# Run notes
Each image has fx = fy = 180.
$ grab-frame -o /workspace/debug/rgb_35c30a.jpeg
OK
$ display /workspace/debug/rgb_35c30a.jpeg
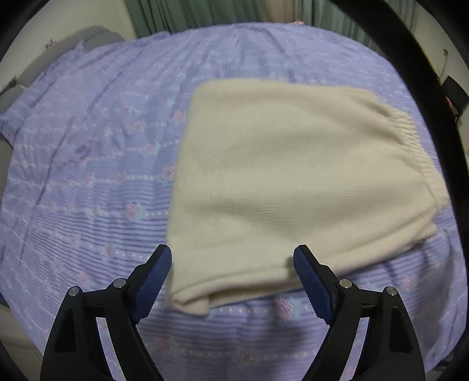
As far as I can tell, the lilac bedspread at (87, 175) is 226 mm from the camera.
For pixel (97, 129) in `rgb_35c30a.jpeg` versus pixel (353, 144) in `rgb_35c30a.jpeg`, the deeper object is pixel (97, 129) in `rgb_35c30a.jpeg`.
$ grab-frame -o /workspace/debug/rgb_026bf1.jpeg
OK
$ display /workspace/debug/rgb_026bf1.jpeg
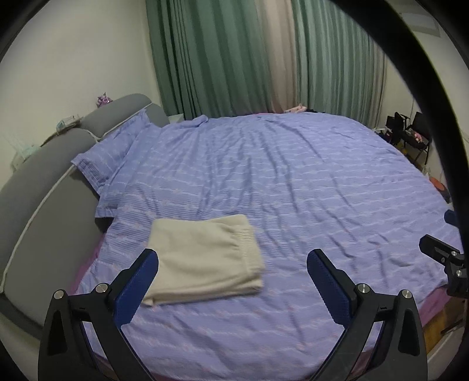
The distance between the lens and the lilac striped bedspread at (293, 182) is 654 mm.
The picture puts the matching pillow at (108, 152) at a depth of 674 mm.
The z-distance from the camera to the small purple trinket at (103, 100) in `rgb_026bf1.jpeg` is 951 mm.
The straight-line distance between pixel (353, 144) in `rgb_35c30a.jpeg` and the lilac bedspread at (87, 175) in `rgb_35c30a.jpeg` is 369 mm.
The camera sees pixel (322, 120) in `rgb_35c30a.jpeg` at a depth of 154 mm.
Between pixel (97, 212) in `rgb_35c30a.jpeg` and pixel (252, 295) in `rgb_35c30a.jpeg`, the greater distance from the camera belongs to pixel (97, 212) in `rgb_35c30a.jpeg`.
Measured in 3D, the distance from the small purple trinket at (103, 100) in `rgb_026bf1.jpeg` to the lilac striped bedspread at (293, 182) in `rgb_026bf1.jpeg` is 1407 mm.
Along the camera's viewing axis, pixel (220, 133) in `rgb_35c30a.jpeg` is 162 mm out.
